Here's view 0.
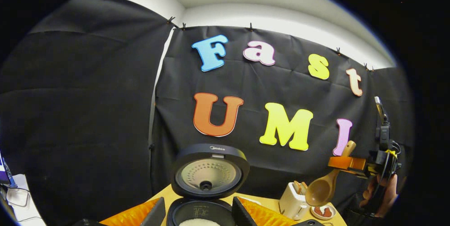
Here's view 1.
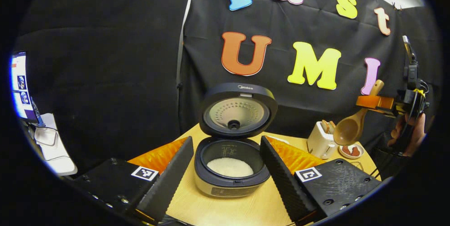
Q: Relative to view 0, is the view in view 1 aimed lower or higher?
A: lower
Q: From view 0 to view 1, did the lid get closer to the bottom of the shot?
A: no
